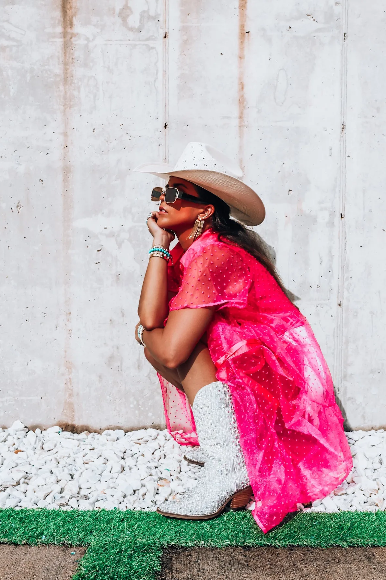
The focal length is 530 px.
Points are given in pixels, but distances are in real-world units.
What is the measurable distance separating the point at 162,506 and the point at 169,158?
1.87 metres

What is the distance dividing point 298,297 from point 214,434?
1.22 metres

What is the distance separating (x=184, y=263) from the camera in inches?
92.4

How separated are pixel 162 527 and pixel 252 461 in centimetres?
45

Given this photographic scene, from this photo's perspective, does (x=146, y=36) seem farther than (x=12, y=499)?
Yes

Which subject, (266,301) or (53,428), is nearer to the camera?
(266,301)

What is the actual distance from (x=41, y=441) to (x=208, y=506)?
130 cm

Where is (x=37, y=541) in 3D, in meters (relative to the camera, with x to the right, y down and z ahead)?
(-0.59, 0.96, 2.04)

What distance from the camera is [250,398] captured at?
221 cm

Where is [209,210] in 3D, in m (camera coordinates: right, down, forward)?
(0.07, -0.36, 2.38)

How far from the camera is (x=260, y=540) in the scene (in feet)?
6.76

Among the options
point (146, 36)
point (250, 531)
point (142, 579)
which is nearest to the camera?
point (142, 579)

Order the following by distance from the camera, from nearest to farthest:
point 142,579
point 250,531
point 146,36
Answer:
1. point 142,579
2. point 250,531
3. point 146,36

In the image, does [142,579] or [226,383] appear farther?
[226,383]

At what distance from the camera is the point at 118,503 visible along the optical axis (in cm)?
241

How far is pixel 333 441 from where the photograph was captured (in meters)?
2.32

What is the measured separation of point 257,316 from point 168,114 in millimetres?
1408

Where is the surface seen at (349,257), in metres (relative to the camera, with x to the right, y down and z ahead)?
(0.94, -0.19, 3.16)

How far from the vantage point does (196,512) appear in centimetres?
219

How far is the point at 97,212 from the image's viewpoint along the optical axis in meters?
3.12

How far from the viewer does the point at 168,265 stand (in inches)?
96.4

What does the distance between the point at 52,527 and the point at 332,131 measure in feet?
8.23

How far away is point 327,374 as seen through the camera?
92.2 inches
